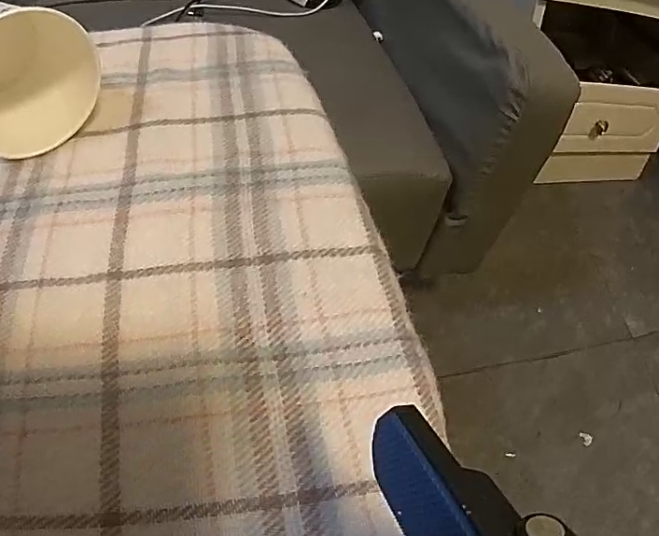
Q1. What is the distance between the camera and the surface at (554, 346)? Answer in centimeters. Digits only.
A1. 84.1

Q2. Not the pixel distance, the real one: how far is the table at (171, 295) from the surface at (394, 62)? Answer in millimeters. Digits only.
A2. 637

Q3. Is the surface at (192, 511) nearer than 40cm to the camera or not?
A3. Yep

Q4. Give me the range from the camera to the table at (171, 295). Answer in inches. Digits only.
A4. 7.8

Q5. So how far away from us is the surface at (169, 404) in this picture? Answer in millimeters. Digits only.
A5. 171

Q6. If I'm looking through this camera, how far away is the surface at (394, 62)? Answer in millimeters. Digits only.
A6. 748

